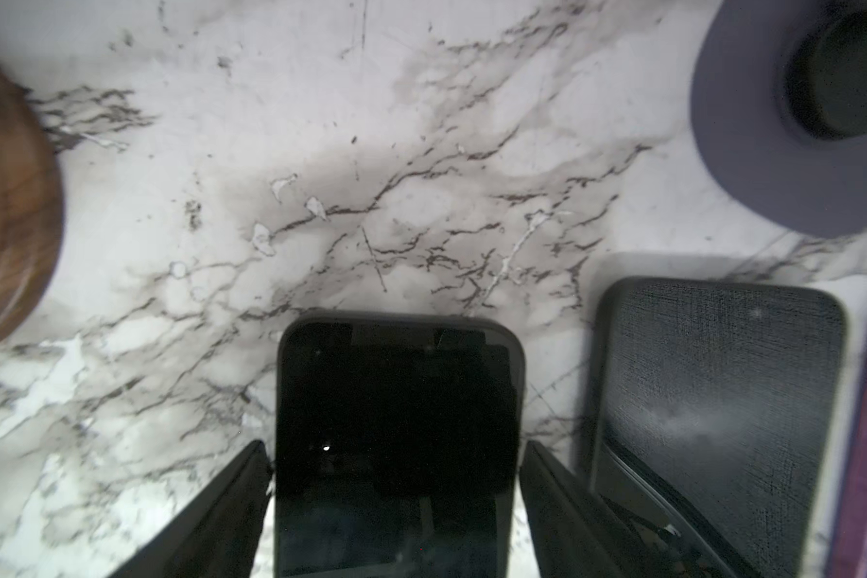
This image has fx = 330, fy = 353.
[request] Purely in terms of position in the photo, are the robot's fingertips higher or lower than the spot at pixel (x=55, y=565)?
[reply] The robot's fingertips are higher in the photo.
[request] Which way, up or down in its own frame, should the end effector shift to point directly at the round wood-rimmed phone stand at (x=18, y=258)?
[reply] The gripper should go up.
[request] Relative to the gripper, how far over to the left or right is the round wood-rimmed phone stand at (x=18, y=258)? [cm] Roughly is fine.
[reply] It comes to 11 centimetres left.
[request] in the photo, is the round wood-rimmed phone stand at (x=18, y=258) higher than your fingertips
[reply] Yes.
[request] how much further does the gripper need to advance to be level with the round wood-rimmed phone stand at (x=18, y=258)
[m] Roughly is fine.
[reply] Something like 0.02 metres.
